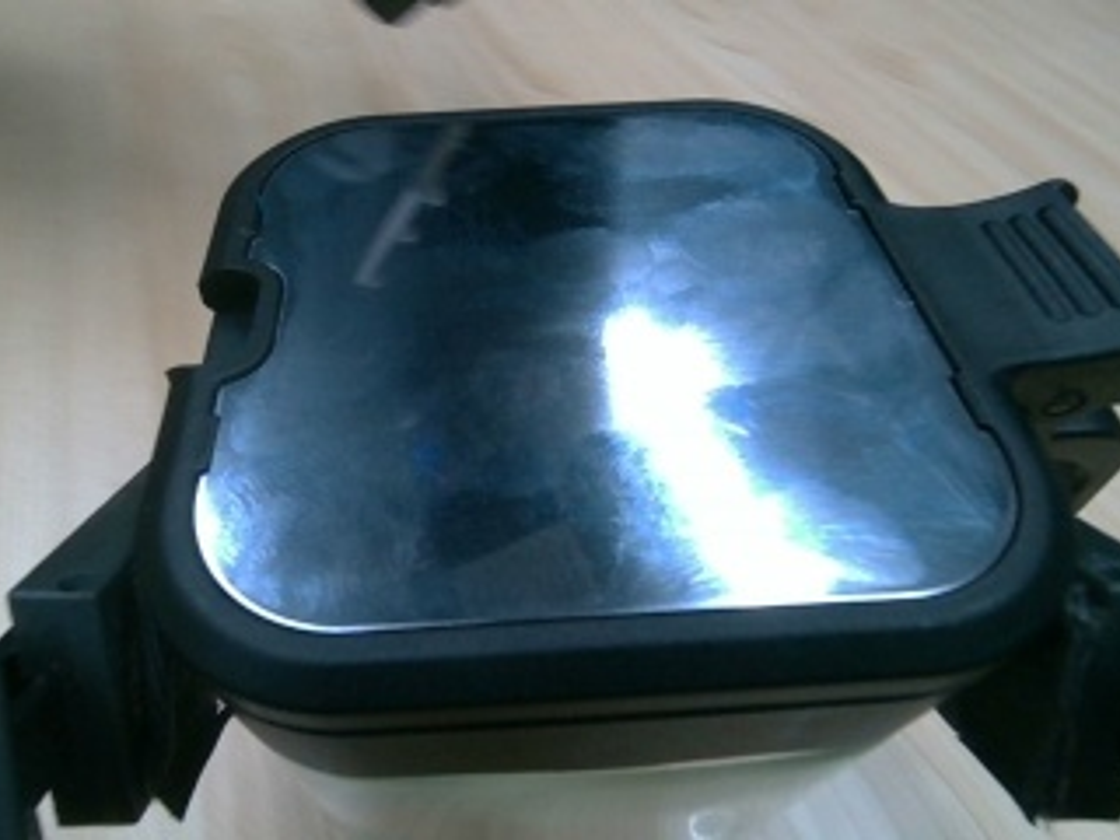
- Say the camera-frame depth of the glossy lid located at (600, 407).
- The estimated depth of the glossy lid located at (600, 407) from the camera is 6.6 cm.
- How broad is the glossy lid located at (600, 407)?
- From the image, the width of the glossy lid located at (600, 407) is estimated at 6.5 cm.
